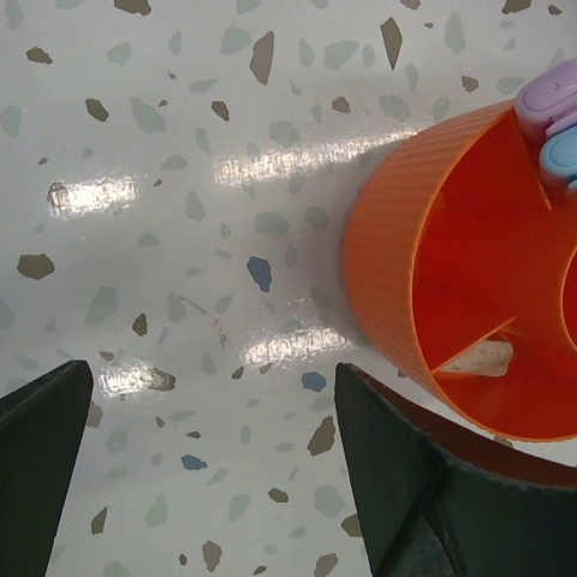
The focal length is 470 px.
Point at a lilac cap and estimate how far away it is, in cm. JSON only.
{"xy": [559, 96], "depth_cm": 14.8}
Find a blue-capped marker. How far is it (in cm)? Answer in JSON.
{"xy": [575, 156], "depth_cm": 15.0}
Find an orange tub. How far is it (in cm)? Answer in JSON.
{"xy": [465, 253], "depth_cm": 21.2}
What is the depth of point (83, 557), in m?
0.276
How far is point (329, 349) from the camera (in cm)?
27.9
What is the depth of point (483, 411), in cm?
21.0
